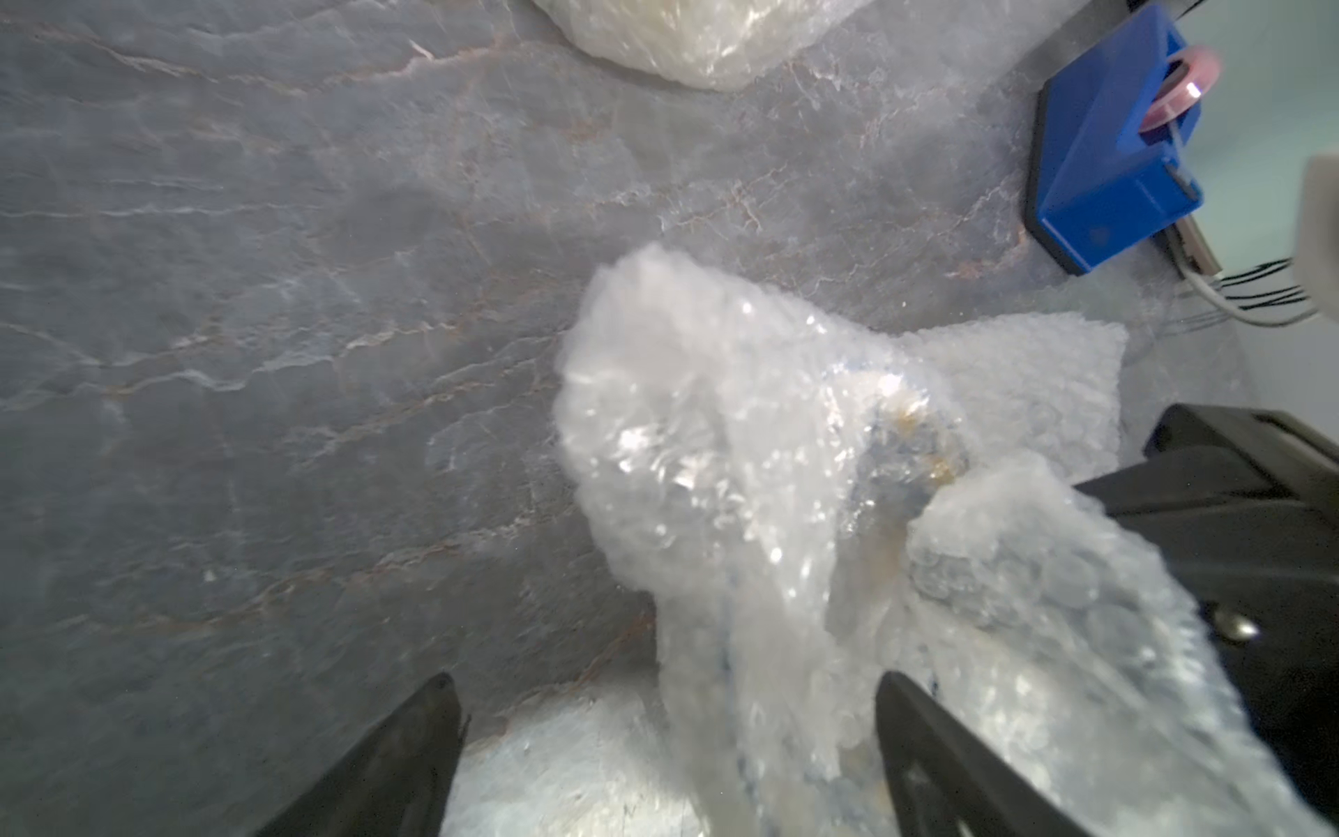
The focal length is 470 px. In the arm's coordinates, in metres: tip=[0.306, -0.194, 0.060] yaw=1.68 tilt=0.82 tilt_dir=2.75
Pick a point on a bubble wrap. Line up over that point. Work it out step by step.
Bubble wrap: at (708, 44)
Where the gripper would land: (585, 637)
Gap right in the picture ≈ 0.016 m
Gap up in the picture ≈ 0.161 m
Picture right, in the arm's axes = (cos(yaw), sin(yaw)) = (cos(1.68), sin(1.68)) = (-0.109, 0.994)
Picture up, in the arm's axes = (-sin(yaw), cos(yaw)) = (-0.994, -0.109)
Move = gap right × picture right + gap up × picture up = 0.016 × (-0.109, 0.994) + 0.161 × (-0.994, -0.109) = (-0.162, -0.002) m
Target = tip + move = (0.306, -0.194) + (-0.162, -0.002) = (0.144, -0.196) m
Length of the move = √((-0.162)² + (-0.002)²) = 0.162 m
Lined up already (within 0.02 m)? 0.162 ≥ 0.02, so no
